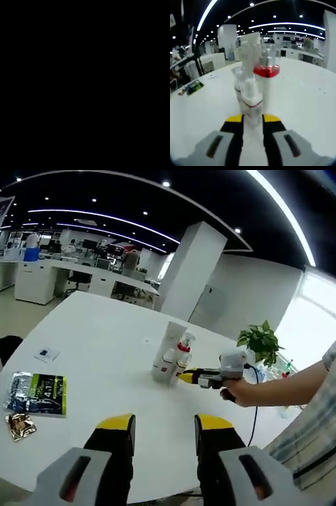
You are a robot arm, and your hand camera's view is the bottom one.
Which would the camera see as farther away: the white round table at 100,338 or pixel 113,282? pixel 113,282
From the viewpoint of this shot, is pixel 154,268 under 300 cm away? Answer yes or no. no
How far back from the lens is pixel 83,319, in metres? ~0.589 m
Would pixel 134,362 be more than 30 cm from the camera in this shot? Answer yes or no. yes
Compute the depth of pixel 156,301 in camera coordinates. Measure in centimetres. ~306.7 cm
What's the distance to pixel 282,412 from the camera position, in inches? ~23.7 in
